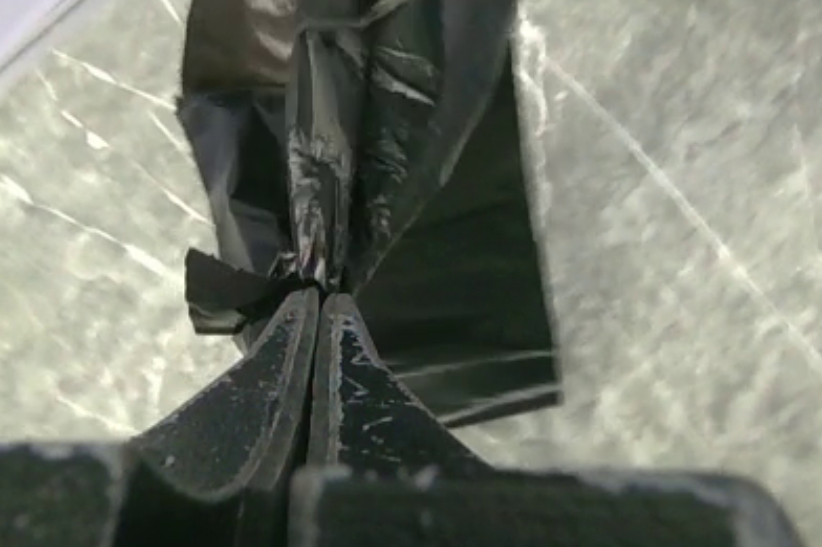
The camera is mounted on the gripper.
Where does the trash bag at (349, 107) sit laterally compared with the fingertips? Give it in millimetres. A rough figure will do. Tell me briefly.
It comes to 4 mm right.
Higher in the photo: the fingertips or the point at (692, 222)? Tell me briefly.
The point at (692, 222) is higher in the photo.
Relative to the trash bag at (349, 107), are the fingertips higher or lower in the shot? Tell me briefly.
In the shot, the fingertips appear lower than the trash bag at (349, 107).
